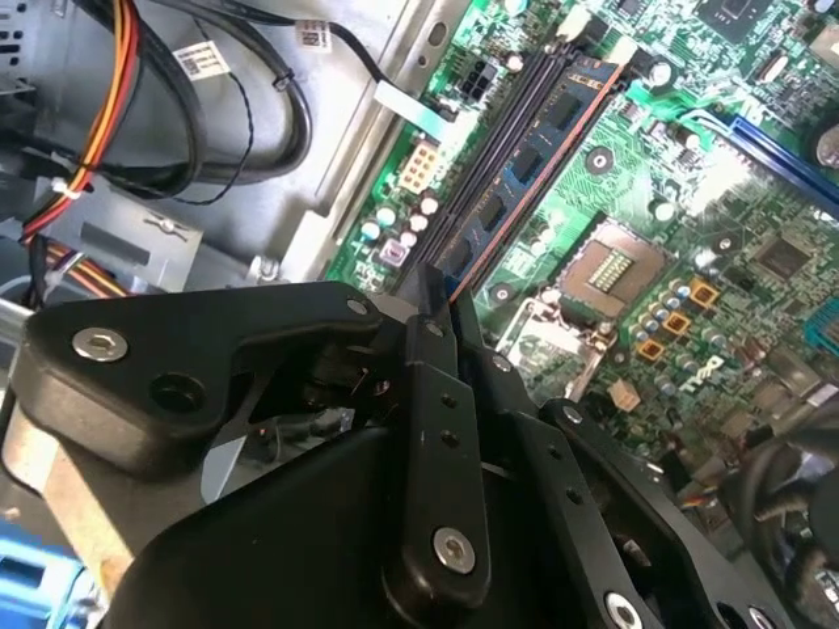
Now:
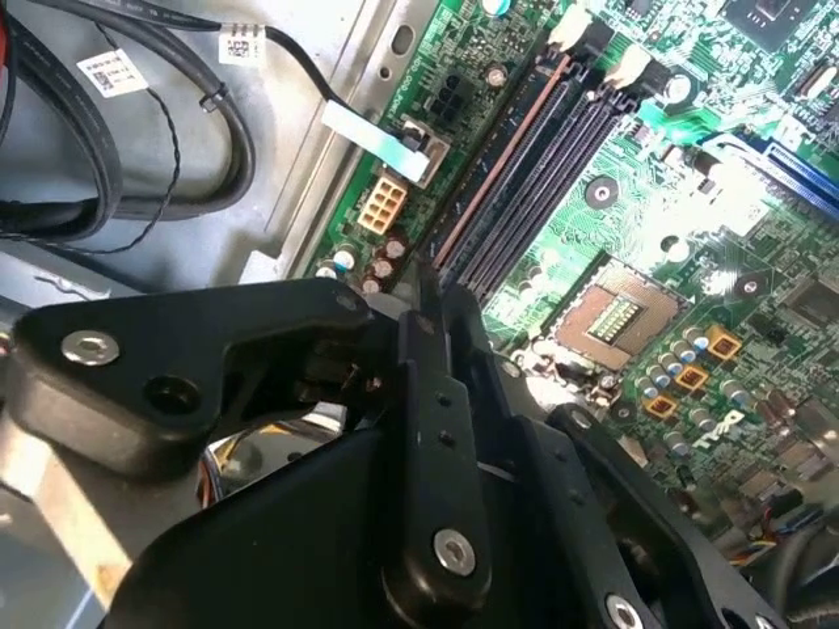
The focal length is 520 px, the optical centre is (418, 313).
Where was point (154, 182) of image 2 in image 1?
[230, 151]
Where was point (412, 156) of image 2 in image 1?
[447, 126]
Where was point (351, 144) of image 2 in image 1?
[395, 118]
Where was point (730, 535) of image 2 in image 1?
[711, 463]
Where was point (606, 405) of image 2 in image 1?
[604, 349]
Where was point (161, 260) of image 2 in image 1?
[226, 221]
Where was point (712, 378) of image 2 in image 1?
[695, 325]
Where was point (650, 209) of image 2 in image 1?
[640, 175]
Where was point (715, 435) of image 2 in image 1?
[699, 379]
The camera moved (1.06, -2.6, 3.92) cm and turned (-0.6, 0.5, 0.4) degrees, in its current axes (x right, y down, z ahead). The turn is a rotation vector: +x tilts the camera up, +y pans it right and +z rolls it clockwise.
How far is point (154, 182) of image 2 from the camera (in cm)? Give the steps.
Same point in image 1: (230, 151)
Lens distortion: small
Without the rotation = (230, 151) rotated by (0.6, -0.5, -0.4) degrees = (223, 146)
Disparity in x = 223 − 154 = 69 px
Pixels from centre = 223 − 418 = -195 px
Depth = (focal length × move right − pixels from centre × move ahead) / disparity = (520 × 1.06 − (-195) × 3.92) / 69 = (551.2 − (-764.4)) / 69 = 1315.6 / 69 = 19.1 cm
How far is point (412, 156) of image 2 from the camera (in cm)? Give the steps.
Same point in image 1: (447, 126)
Lens distortion: small
Without the rotation = (447, 126) rotated by (0.6, -0.5, -0.4) degrees = (441, 120)
Disparity in y = 120 − 156 = -36 px
Pixels from centre = 120 − 313 = -193 px
Depth = (focal length × move down − pixels from centre × move ahead) / disparity = (520 × (-2.6) − (-193) × 3.92) / (-36) = (-1352 − (-756.56)) / (-36) = -595.44 / (-36) = 16.5 cm
